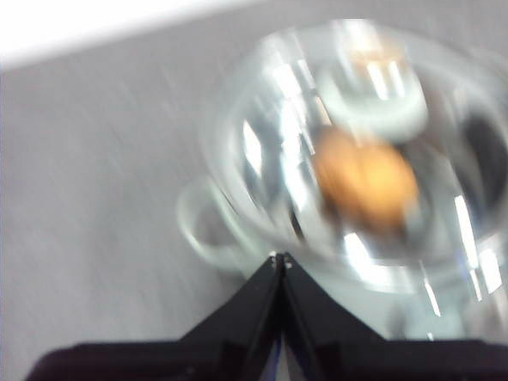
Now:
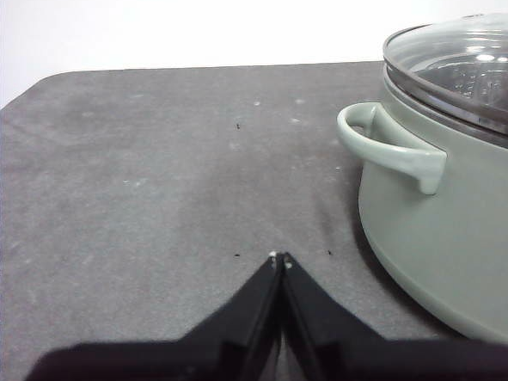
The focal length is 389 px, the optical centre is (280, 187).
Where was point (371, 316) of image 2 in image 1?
hidden
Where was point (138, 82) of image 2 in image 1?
[10, 100]
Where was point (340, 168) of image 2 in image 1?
hidden
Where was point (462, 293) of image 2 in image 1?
hidden
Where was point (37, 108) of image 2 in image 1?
out of view
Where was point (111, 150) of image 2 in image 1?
[8, 208]
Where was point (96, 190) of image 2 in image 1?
[9, 262]
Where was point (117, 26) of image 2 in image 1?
out of view
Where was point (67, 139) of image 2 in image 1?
out of view
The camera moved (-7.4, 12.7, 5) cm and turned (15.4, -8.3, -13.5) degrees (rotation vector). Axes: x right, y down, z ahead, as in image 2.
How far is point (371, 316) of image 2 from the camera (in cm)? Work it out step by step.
In image 1: hidden, so can't triangulate
Depth by eye ≈ 25.4 cm
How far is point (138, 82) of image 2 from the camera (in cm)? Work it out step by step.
In image 1: (10, 100)
Lens distortion: small
Corrected for the turn = (10, 100) rotated by (-15.4, 8.3, 13.5) degrees = (107, 161)
Shift in y = 161 - 82 = 79 px
Pixels from centre = 161 - 187 = -26 px
Depth = (focal length * move down - pixels from centre * move ahead) / shift = (389 * 12.7 - (-26) * 5) / 79 = (4940.3 - (-130)) / 79 = 5070.3 / 79 = 64.2 cm
